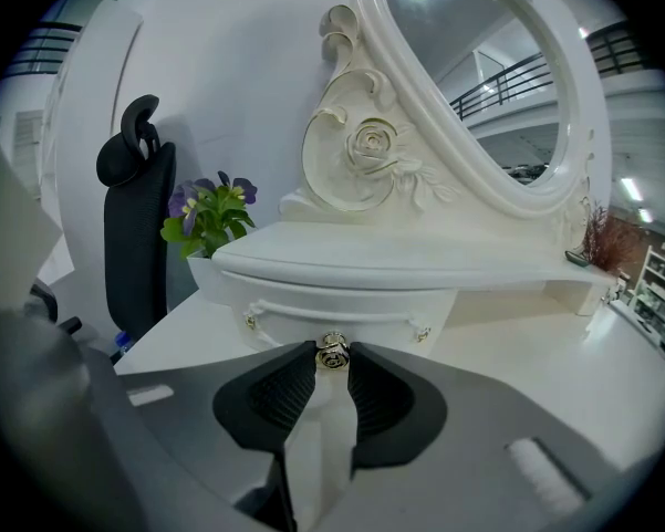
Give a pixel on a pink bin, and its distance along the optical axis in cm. Not found.
Estimate how far from the lens the shallow drawer at (340, 311) is. (in cm) Number only. 10.9
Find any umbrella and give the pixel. Not in view.
Where in the image do you see a small gold knob, and how far from the camera (in cm)? (332, 355), 10.4 centimeters
How far from the camera would you say pixel (235, 200) is? (in cm) Number only. 19.4
